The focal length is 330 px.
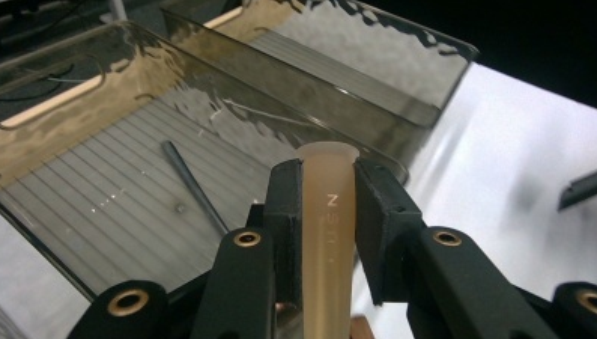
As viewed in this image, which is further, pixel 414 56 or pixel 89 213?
pixel 414 56

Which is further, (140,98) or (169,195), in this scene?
(140,98)

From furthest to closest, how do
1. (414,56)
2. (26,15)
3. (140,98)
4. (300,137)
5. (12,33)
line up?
(26,15) → (12,33) → (414,56) → (140,98) → (300,137)

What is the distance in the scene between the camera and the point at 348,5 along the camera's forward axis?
350 mm

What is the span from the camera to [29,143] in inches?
9.84

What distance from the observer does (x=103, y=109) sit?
0.287 meters

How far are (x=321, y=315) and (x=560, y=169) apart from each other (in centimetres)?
34.7

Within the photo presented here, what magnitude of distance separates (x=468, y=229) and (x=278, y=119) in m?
0.177

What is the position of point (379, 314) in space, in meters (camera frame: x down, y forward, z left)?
(0.095, 0.216, -0.054)

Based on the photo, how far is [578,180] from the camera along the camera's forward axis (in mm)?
247

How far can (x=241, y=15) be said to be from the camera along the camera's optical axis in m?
0.387

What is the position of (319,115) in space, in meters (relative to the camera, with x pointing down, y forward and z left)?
(-0.044, 0.263, -0.017)

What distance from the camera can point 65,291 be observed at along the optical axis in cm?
20.1

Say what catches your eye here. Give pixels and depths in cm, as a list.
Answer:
- tan handle (328, 211): 9.3 cm

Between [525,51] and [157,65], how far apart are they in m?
0.657

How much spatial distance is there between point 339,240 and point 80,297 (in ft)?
0.622

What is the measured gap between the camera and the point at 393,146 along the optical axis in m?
0.240

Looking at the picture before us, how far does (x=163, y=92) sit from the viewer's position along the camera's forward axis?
0.307 m
